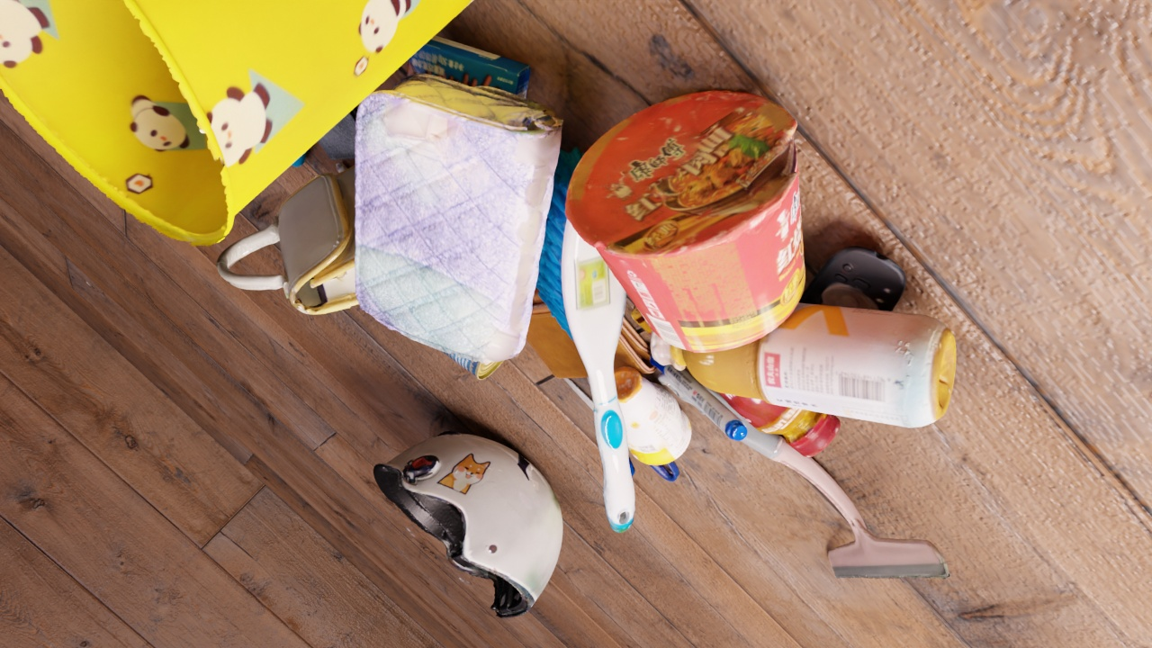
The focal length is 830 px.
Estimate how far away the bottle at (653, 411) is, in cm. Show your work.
Edge pixels: (631, 368), (652, 465)
Actual size across the line of sight ≈ 8.9 cm
Size in pixels = √((652 − 631)² + (465 − 368)²) = 99 px
Distance = focal length × actual size / size in pixels = 830 × 8.9 / 99 = 74.6 cm
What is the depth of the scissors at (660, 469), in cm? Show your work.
Edge pixels: (563, 380), (679, 474)
Actual size across the line of sight ≈ 15.7 cm
Size in pixels = √((679 − 563)² + (474 − 380)²) = 149 px
Distance = focal length × actual size / size in pixels = 830 × 15.7 / 149 = 87.5 cm
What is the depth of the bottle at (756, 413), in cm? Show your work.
Edge pixels: (622, 328), (831, 441)
Actual size across the line of sight ≈ 18.0 cm
Size in pixels = √((831 − 622)² + (441 − 328)²) = 238 px
Distance = focal length × actual size / size in pixels = 830 × 18.0 / 238 = 62.8 cm
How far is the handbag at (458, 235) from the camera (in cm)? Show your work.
Edge pixels: (458, 83), (458, 356)
Actual size across the line of sight ≈ 19.6 cm
Size in pixels = 356 − 83 = 273 px
Distance = focal length × actual size / size in pixels = 830 × 19.6 / 273 = 59.6 cm
